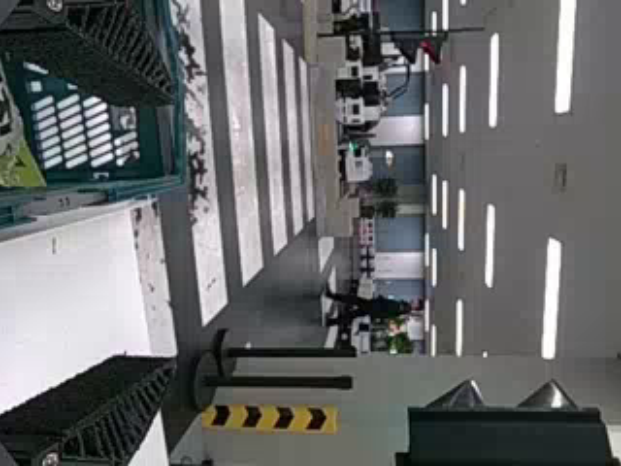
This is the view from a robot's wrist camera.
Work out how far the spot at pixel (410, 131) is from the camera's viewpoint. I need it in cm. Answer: 1262.6 centimeters
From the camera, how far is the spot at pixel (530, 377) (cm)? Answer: 261.8 centimeters
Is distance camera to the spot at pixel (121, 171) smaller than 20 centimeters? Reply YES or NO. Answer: NO
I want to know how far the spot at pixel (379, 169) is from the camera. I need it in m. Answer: 12.931 meters
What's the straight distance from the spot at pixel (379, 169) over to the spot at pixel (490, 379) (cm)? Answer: 1075.1 centimeters
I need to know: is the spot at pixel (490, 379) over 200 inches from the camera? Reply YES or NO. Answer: NO
